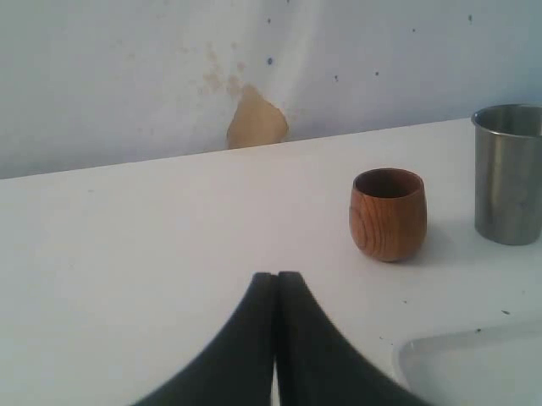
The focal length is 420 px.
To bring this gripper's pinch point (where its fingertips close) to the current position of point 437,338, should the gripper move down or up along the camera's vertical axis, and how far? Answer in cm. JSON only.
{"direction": "down", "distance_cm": 8.8}

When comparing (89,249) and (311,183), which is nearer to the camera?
(89,249)

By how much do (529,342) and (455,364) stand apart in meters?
0.064

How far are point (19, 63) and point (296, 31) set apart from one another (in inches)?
17.96

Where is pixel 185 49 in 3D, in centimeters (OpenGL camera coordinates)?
(-13.9, 22.3, -69.3)

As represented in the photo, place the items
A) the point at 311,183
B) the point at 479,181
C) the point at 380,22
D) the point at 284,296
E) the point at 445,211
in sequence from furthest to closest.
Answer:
the point at 380,22 → the point at 311,183 → the point at 445,211 → the point at 479,181 → the point at 284,296

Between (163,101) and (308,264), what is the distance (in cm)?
43.7

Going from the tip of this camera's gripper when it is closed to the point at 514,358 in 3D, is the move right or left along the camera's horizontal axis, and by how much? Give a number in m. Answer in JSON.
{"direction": "right", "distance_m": 0.179}

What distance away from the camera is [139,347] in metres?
0.363

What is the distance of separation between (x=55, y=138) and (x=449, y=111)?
2.342 ft

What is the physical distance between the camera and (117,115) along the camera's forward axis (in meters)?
0.737

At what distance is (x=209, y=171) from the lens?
67.7 cm

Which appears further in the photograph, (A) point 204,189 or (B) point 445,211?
(A) point 204,189

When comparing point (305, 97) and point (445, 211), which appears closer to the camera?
point (445, 211)

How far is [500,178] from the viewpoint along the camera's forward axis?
15.55 inches

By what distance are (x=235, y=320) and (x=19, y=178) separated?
2.572 ft

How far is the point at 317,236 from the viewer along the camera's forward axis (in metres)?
0.479

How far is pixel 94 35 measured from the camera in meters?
0.674

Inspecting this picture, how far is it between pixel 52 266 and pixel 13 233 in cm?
12.6

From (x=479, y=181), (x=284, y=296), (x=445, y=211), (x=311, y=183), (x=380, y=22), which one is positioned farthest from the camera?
(x=380, y=22)

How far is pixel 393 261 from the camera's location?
42.4 centimetres

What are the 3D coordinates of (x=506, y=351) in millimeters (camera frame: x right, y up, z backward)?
(177, -126, -316)

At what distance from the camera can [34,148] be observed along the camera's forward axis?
29.79 inches

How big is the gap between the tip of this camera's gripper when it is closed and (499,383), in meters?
0.260

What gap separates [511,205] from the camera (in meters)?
0.403

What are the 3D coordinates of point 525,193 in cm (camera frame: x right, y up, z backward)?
(23.8, -0.8, -39.3)

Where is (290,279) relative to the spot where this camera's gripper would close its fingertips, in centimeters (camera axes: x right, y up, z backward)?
(0.4, 0.7, 1.0)
